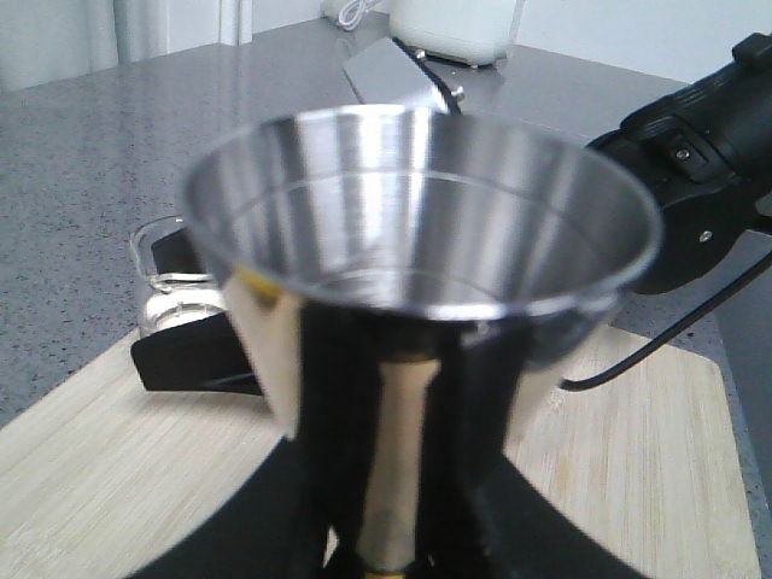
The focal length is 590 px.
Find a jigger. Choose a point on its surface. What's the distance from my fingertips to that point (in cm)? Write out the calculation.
Where the fingertips would meet: pixel (384, 434), depth ≈ 11.6 cm
Jigger: pixel (414, 264), depth ≈ 11.3 cm
Forward = object depth - fingertip depth = 11.3 - 11.6 = -0.3 cm
Right of the fingertips ≈ 0.6 cm
Down from the fingertips ≈ -3.3 cm
Straight-line distance = sqrt(forward^2 + right^2 + down^2) = sqrt((-0.3)^2 + 0.6^2 + (-3.3)^2) = 3.4 cm
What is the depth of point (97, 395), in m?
0.244
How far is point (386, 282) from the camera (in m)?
0.113
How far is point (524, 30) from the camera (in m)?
1.242
